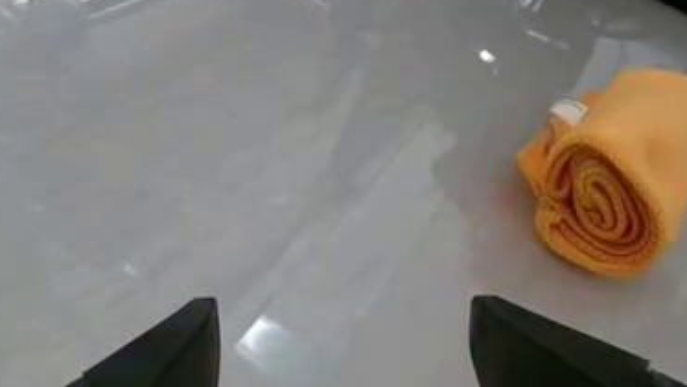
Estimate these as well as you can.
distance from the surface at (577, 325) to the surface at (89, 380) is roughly eight inches
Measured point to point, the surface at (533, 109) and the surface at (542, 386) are twelve inches apart.
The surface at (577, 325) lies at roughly nine inches from the camera.
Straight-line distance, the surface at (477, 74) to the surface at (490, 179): four inches.
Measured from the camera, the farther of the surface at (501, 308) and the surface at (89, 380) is the surface at (501, 308).
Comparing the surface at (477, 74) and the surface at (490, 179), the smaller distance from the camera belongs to the surface at (490, 179).
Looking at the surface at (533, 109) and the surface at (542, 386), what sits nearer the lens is the surface at (542, 386).
